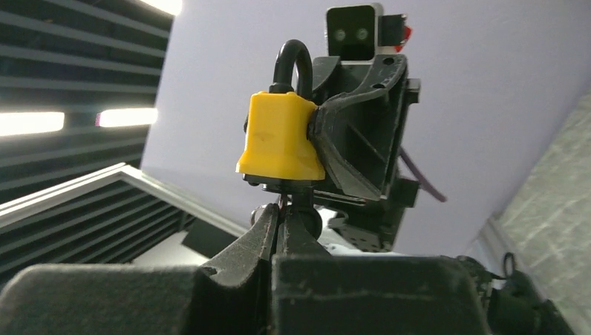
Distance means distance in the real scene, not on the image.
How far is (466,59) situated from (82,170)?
109.85 inches

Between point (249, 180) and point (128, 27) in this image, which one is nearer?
point (249, 180)

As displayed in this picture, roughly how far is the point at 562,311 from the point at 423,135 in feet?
1.25

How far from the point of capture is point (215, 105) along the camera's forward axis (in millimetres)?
805

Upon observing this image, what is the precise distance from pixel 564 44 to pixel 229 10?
66.7 cm

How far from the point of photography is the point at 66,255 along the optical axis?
9.558 feet

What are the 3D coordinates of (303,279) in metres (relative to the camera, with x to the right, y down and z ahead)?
(0.001, 0.011, 0.032)

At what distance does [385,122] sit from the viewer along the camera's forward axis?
203 millimetres

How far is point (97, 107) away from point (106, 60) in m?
0.35

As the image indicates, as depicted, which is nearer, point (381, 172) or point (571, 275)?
point (381, 172)

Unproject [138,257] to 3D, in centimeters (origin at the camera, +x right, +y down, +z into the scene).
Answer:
(-184.7, 105.7, 376.6)

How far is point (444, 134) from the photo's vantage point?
2.205 ft

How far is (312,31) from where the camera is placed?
0.69 m

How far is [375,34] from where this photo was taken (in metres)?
0.24

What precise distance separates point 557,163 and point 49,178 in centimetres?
286.1

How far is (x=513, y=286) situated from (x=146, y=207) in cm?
368.4

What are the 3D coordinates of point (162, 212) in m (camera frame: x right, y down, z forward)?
(-1.597, 0.546, 3.872)

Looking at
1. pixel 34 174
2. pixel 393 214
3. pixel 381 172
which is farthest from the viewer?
pixel 34 174

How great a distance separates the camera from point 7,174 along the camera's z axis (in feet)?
6.74

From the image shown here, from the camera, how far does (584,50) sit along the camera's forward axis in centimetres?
56.8

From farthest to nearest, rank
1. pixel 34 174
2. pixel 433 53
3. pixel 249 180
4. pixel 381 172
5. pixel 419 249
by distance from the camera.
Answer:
1. pixel 34 174
2. pixel 419 249
3. pixel 433 53
4. pixel 381 172
5. pixel 249 180

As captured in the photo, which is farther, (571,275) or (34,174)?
(34,174)

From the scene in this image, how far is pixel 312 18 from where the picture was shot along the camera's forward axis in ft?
2.24
